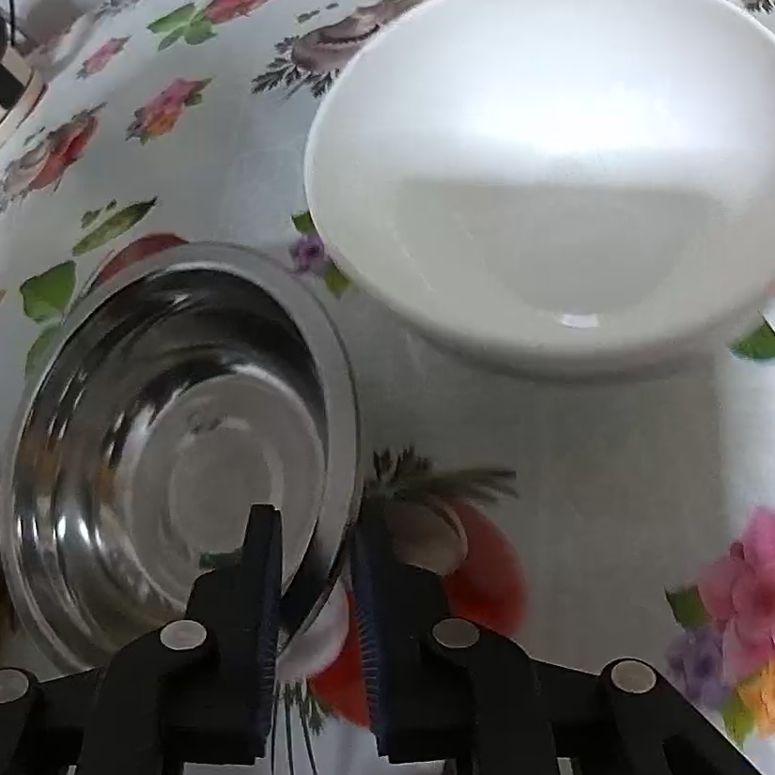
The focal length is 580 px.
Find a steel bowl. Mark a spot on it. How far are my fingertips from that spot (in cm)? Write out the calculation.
Where the fingertips would meet: pixel (312, 531), depth ~ 12.9 cm
Steel bowl: pixel (167, 445), depth ~ 17.8 cm
Forward = object depth - fingertip depth = 17.8 - 12.9 = 4.9 cm
Right of the fingertips ~ -4.5 cm
Down from the fingertips ~ -1.3 cm
Distance = sqrt(forward**2 + right**2 + down**2) = sqrt(4.9**2 + (-4.5)**2 + (-1.3)**2) = 6.8 cm
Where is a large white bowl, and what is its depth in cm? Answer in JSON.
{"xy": [569, 158], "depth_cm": 13.7}
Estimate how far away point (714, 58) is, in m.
0.09
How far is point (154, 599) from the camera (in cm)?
16.0
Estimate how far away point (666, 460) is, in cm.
12.4
